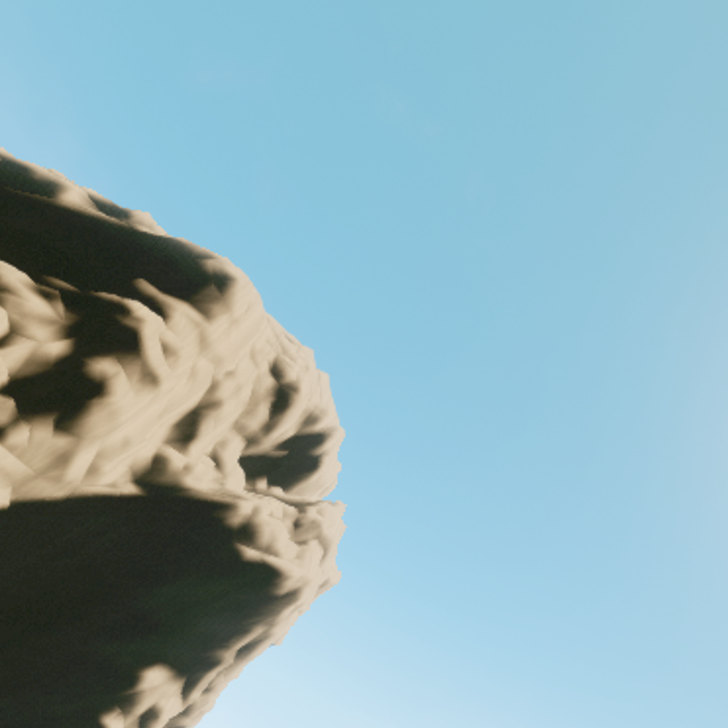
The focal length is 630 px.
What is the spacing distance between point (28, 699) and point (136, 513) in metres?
10.8

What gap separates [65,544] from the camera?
27.2 m

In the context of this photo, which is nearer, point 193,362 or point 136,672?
point 193,362

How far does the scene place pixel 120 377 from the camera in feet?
80.1

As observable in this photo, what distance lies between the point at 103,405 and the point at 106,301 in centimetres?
410

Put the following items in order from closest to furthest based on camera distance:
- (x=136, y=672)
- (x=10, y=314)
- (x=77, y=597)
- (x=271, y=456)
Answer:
(x=10, y=314) < (x=77, y=597) < (x=136, y=672) < (x=271, y=456)

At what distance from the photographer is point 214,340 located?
95.4 ft

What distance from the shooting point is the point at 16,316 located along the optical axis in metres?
21.7

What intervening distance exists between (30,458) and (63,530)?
5.16m

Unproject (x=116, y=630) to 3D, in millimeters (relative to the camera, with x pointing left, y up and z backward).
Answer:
(12387, -13119, -29409)

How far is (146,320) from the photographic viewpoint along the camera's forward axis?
25533 millimetres

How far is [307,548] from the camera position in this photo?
3430cm

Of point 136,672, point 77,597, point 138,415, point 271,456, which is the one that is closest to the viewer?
point 138,415

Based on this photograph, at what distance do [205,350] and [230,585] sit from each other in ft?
39.8

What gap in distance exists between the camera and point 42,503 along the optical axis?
82.1 ft

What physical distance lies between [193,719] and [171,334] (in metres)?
25.2

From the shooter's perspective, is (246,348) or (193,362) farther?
(246,348)

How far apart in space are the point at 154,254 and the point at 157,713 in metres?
24.6

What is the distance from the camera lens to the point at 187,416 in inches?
1170

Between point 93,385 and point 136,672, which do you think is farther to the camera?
point 136,672

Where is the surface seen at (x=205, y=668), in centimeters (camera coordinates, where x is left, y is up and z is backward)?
(950, -1757, -3441)

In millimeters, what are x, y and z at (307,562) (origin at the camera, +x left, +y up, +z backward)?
(3496, -11066, -33708)

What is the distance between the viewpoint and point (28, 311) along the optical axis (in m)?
22.0
